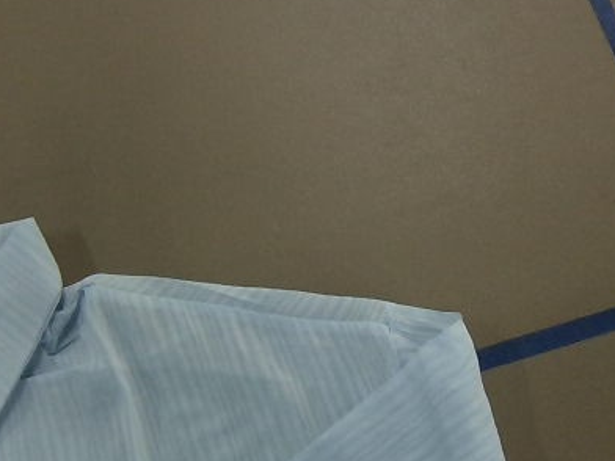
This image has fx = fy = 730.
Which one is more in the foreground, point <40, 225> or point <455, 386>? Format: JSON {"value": "point <455, 386>"}
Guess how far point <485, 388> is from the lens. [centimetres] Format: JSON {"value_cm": 32.2}
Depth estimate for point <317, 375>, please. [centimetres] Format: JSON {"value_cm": 33.0}
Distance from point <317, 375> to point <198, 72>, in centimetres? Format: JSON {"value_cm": 17.2}
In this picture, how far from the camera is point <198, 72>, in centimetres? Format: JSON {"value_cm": 38.7}
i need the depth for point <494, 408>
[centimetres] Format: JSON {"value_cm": 31.9}
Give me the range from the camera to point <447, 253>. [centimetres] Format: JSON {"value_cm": 34.2}
